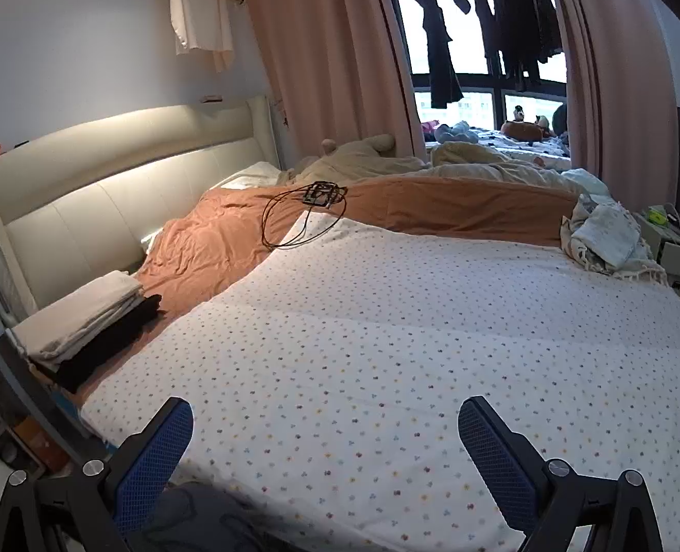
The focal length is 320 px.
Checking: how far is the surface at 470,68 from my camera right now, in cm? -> 204.1 cm
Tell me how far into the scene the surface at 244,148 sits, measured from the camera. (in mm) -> 1724 mm
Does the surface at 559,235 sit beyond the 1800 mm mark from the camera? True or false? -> false
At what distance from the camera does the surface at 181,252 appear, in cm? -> 101.7 cm
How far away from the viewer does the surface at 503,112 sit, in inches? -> 82.8 in
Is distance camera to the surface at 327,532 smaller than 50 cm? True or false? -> true
